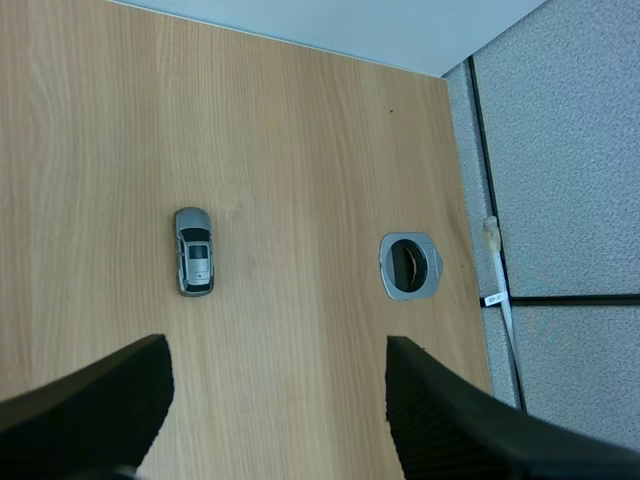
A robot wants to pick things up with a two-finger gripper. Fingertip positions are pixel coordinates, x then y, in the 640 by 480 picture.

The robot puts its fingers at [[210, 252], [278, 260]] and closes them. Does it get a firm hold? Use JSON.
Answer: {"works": false, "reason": "finger_hits_object"}

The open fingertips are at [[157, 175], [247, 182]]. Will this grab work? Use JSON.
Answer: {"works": false, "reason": "misses"}

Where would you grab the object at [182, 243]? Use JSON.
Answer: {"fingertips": [[160, 253], [221, 252]]}

